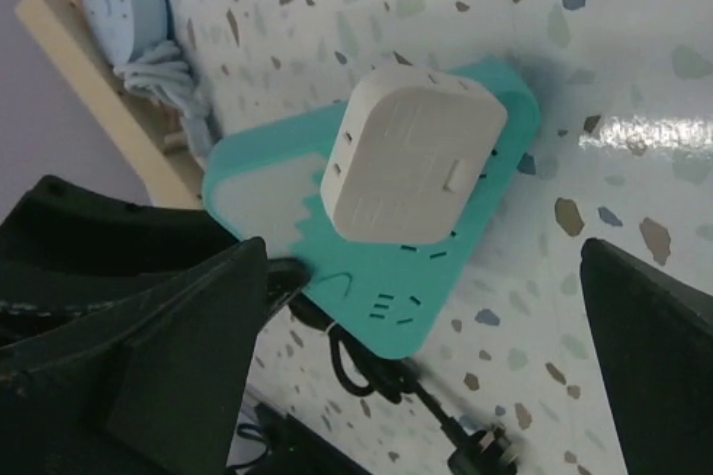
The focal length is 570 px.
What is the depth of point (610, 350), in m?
0.126
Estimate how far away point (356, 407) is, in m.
0.502
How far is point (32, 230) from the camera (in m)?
0.243
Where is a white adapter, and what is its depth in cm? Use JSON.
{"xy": [421, 130], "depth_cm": 18.8}
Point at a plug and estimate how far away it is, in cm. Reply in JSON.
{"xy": [482, 464], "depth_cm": 34.2}
